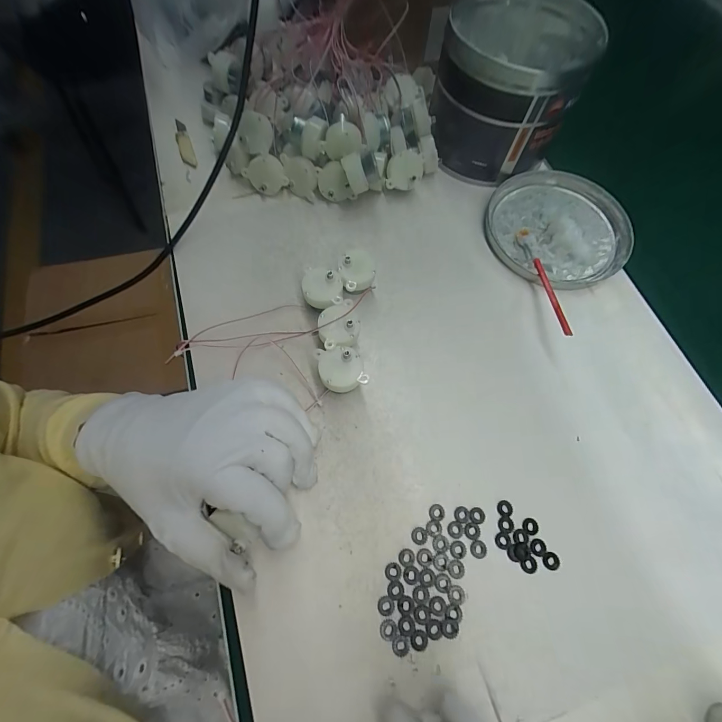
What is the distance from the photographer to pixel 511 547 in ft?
0.752

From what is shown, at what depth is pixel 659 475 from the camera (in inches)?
9.81

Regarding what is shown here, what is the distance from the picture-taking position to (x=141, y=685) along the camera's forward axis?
221 mm

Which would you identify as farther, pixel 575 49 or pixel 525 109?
pixel 575 49

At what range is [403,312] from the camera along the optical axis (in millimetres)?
292

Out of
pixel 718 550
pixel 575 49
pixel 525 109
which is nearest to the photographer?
pixel 718 550

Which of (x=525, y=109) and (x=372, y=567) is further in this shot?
(x=525, y=109)

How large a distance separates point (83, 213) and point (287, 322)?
4.455ft

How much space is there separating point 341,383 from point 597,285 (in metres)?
0.249

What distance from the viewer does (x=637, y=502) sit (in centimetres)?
24.3

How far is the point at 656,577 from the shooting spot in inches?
8.85

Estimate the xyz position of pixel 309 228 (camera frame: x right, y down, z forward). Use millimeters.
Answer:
(-47, -122, 318)

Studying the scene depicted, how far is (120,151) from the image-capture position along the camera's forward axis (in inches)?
35.45

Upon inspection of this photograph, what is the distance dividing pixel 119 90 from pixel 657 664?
1.175 m

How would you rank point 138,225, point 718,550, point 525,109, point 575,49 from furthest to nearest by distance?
point 138,225, point 575,49, point 525,109, point 718,550

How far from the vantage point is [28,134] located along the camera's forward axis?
1.141m

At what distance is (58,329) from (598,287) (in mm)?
706

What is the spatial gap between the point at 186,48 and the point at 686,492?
56.1 cm

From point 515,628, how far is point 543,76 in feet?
1.267

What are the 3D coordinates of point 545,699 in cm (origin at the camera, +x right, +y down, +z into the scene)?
(10.7, 19.6, 20.0)

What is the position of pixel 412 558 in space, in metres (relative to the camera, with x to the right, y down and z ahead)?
(0.033, 0.128, 0.225)

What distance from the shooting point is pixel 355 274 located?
0.905 ft

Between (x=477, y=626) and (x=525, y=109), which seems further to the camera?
(x=525, y=109)
